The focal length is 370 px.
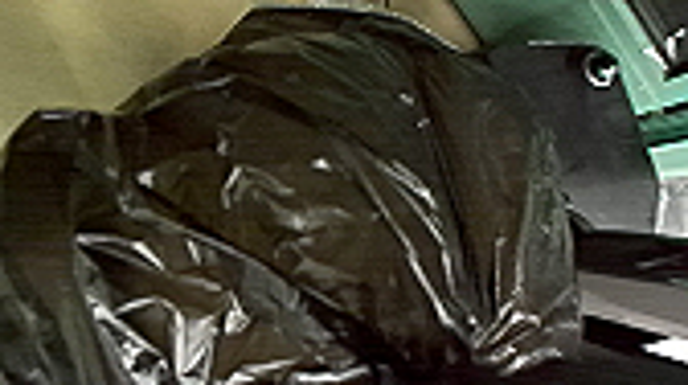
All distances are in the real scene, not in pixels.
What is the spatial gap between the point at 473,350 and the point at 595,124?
544 millimetres

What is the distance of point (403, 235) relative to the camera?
12.7cm

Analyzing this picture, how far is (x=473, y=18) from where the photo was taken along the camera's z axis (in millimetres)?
784

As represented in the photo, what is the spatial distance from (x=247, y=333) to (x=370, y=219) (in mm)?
63

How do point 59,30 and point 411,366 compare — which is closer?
point 411,366

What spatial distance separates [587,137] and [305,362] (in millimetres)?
556

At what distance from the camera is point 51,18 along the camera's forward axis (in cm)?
62.8

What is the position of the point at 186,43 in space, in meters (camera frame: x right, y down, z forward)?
(-0.295, -0.280, 0.695)

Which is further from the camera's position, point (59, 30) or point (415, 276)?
point (59, 30)

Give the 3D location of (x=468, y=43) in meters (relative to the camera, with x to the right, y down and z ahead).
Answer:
(0.267, -0.320, 0.793)

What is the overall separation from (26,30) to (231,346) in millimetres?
751

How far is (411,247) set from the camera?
0.126 meters

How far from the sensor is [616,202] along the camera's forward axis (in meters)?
0.516

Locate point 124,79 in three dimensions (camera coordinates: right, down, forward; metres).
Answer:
(-0.386, -0.199, 0.654)

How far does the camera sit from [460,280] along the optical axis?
0.419ft

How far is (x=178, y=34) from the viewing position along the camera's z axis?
0.691 m

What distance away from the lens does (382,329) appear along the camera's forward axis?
0.123 m

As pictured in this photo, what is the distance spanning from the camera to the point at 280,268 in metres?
0.132

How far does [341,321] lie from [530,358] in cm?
6.7

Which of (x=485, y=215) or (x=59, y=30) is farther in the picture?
(x=59, y=30)
